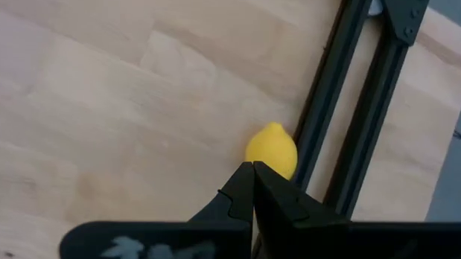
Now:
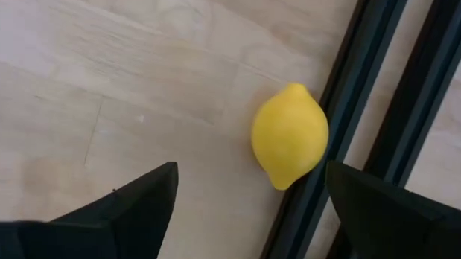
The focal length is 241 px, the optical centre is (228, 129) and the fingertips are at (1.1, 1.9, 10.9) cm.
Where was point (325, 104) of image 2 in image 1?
[297, 137]
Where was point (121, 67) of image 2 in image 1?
[155, 108]
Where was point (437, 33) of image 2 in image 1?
[370, 93]
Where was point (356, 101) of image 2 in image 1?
[317, 138]
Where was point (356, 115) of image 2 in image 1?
[318, 147]
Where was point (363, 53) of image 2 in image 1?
[320, 105]
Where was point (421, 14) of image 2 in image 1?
[361, 80]
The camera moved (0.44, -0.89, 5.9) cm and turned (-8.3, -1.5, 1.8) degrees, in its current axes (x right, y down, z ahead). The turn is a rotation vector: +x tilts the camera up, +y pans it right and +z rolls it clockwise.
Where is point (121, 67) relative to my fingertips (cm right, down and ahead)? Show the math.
In image 1: (155, 108)
Lens distortion: small
With the camera's turn undone = (155, 108) rotated by (8.3, 1.5, -1.8) degrees = (159, 75)
Parallax in x = 159 − 121 = 38 px
Pixels from centre = 159 − 228 = -69 px
Depth = (focal length × move right − pixels from centre × move ahead) / parallax = (241 × 0.44 − (-69) × 5.9) / 38 = (106.04 − (-407.1)) / 38 = 513.14 / 38 = 13.5 cm
Right of the camera = (x − centre x) × depth / focal length = (121 − 228) × 13.5 / 241 = -6.0 cm
Down from the camera = (y − centre y) × depth / focal length = (67 − 129) × 13.5 / 241 = -3.5 cm
Offset = (right, down, depth) − fingertips = (-6.0, -3.5, 13.5) − (1.1, 1.9, 10.9) = (-7.1, -5.4, 2.6) cm
Would the fingertips close on that exact spot? no
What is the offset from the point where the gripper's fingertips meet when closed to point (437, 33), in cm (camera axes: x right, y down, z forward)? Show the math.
In image 1: (370, 93)
Lens distortion: small
With the camera's turn undone = (370, 93) rotated by (8.3, 1.5, -1.8) degrees = (382, 50)
Parallax in x = 382 − 437 = -55 px
Pixels from centre = 382 − 228 = 154 px
Depth = (focal length × move right − pixels from centre × move ahead) / parallax = (241 × 0.44 − 154 × 5.9) / (-55) = (106.04 − 908.6) / (-55) = -802.56 / (-55) = 14.6 cm
Right of the camera ≈ 12.8 cm
Down from the camera ≈ -5.9 cm
Offset = (right, down, depth) − fingertips = (12.8, -5.9, 14.6) − (1.1, 1.9, 10.9) = (11.7, -7.8, 3.7) cm
Would the fingertips close on that exact spot? no
